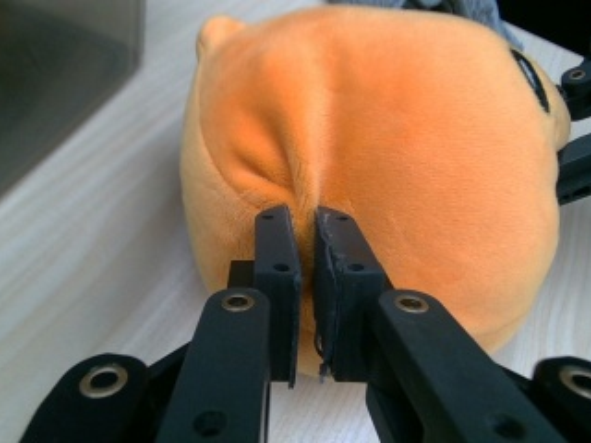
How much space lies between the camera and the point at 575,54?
36.4 cm

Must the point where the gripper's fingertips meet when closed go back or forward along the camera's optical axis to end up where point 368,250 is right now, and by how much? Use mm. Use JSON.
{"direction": "back", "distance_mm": 27}

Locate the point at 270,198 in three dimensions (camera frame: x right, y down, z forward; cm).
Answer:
(-0.7, -0.6, 11.2)

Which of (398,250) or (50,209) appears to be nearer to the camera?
(398,250)

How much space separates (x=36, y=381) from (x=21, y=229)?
6.3cm

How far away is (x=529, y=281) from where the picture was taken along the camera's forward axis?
0.385 ft

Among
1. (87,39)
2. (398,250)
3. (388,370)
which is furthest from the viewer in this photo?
(87,39)

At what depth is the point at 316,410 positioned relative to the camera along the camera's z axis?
0.147m

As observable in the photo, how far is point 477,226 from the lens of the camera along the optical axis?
0.381 feet

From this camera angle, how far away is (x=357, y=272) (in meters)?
0.079

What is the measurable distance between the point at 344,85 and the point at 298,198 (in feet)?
0.142

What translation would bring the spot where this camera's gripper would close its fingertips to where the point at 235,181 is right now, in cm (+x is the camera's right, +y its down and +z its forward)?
(-1.9, -1.8, 0.1)

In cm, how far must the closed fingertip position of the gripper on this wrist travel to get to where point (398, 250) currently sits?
2.6

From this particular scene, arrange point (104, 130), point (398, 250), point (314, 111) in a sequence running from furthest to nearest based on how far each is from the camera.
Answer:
1. point (104, 130)
2. point (314, 111)
3. point (398, 250)

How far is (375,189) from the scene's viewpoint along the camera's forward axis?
105 mm

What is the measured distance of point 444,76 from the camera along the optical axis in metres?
0.124

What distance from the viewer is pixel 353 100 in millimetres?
127

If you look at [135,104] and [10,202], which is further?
[135,104]

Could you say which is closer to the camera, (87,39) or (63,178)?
(63,178)

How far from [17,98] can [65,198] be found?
6.8 centimetres

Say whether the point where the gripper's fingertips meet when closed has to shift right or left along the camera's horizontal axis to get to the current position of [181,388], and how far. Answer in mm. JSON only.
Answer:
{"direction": "left", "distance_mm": 17}

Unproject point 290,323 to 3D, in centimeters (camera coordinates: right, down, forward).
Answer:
(-0.1, 2.1, 8.1)

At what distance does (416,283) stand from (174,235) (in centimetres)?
11.1

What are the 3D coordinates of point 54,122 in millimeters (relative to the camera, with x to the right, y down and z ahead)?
(-119, -49, 188)

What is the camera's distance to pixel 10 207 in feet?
0.526

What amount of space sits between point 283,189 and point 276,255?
33 millimetres

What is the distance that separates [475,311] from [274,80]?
0.285 ft
